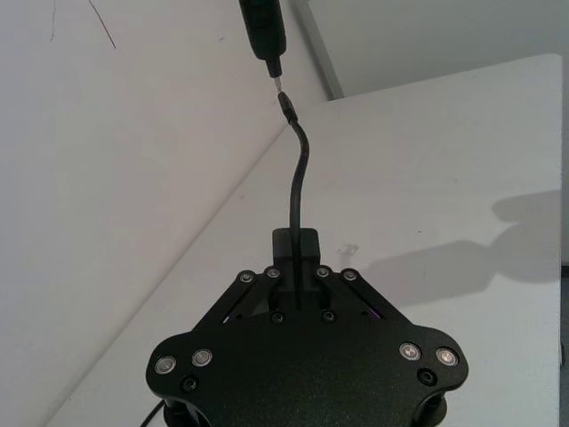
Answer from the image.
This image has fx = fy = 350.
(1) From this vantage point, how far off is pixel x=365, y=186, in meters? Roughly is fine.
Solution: Pixel x=365, y=186 sits about 0.53 m away.
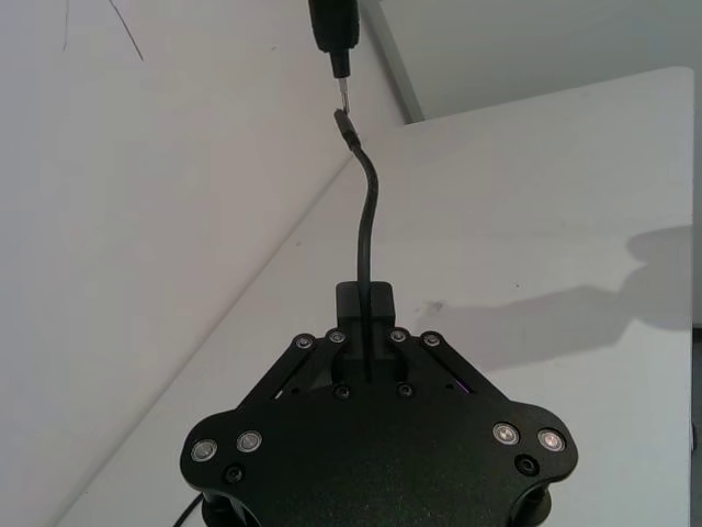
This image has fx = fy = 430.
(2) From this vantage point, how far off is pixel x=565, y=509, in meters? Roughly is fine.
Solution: Pixel x=565, y=509 sits about 0.26 m away.
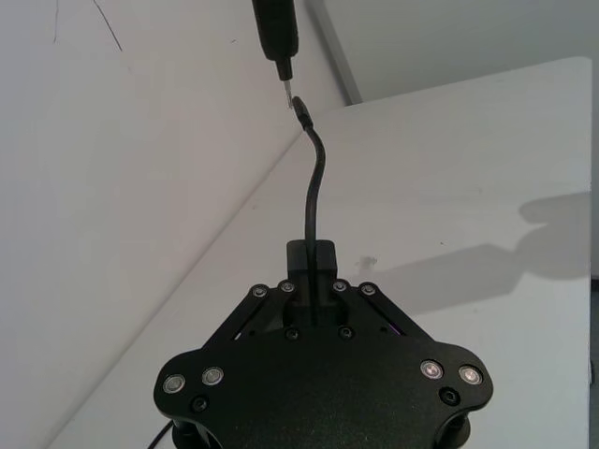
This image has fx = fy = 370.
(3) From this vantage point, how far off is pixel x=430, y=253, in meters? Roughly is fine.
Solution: Pixel x=430, y=253 sits about 0.41 m away.
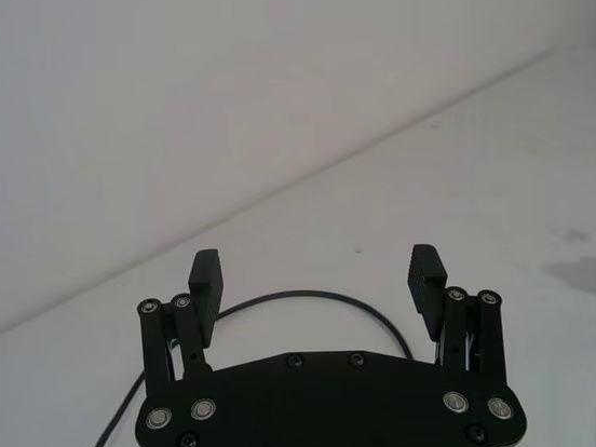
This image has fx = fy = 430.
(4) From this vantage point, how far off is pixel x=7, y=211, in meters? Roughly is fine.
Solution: Pixel x=7, y=211 sits about 0.40 m away.
